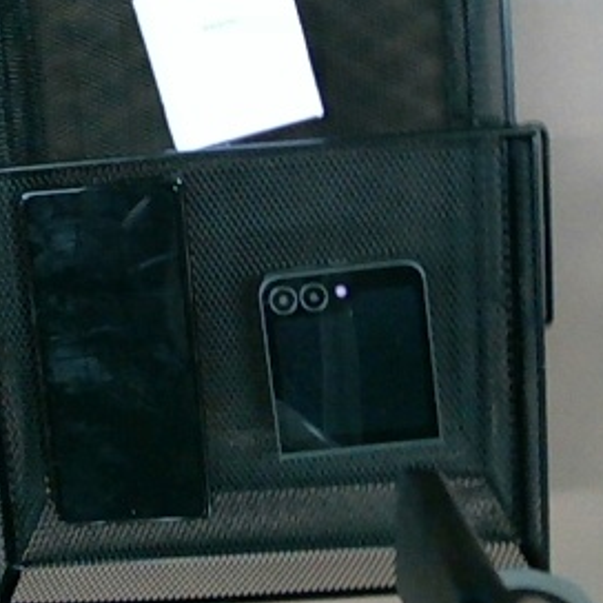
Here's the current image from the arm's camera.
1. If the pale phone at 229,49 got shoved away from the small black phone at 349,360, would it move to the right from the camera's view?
No
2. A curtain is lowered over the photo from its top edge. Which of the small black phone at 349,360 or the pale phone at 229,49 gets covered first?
The pale phone
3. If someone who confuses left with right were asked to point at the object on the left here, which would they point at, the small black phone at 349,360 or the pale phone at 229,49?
The small black phone
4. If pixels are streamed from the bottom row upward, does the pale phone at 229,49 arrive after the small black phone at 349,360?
Yes
